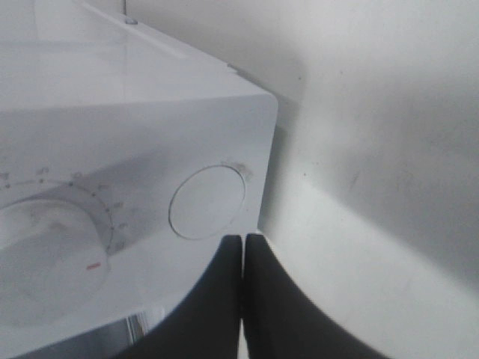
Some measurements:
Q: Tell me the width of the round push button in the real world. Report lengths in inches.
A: 1.4 inches
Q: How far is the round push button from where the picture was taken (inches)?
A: 6.0 inches
